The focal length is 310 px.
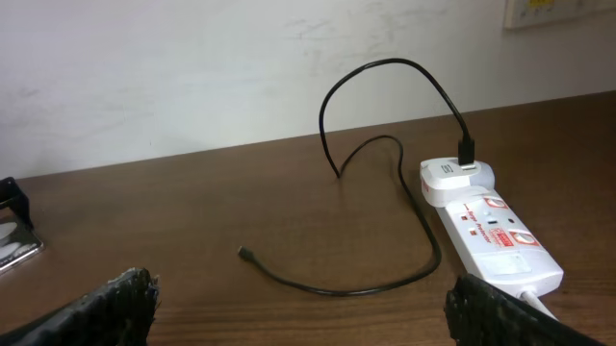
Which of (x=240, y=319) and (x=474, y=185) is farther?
(x=474, y=185)

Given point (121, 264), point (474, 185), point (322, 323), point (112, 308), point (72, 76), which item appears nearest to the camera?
point (112, 308)

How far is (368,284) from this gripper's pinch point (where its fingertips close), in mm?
226

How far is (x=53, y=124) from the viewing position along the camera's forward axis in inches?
24.84

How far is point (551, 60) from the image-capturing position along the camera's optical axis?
0.567 meters

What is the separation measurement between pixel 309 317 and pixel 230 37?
47.9 cm

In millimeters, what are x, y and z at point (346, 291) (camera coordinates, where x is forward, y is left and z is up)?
(295, -38, -113)

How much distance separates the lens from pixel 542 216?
1.112 feet

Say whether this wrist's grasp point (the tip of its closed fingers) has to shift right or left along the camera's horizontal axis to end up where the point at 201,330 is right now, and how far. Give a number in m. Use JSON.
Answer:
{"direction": "left", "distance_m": 0.095}

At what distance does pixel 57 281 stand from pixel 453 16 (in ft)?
2.311

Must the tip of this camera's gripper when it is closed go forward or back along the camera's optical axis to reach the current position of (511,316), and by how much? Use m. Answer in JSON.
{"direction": "back", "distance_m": 0.026}

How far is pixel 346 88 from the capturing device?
0.596 metres

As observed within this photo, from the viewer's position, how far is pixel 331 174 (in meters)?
0.493

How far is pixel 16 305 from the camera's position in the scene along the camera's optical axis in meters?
0.352

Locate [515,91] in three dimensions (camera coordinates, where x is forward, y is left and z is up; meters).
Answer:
(0.596, -0.404, 0.155)

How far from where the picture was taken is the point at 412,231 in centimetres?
35.4

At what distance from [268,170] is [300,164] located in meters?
0.057

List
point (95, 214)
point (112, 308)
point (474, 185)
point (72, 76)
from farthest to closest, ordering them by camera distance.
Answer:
point (72, 76)
point (95, 214)
point (474, 185)
point (112, 308)

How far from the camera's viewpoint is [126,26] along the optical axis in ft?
1.776

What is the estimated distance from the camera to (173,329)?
0.954ft

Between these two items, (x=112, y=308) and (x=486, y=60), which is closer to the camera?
(x=112, y=308)

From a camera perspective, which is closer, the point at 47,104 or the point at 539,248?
the point at 539,248

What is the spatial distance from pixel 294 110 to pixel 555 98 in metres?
0.511

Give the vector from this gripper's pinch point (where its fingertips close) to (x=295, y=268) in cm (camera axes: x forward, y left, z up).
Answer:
(23.8, 1.0, -6.8)

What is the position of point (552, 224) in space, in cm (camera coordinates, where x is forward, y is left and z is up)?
(32.7, -26.2, -5.5)

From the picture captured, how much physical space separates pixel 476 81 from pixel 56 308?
2.366ft

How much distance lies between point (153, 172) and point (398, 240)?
0.482 metres
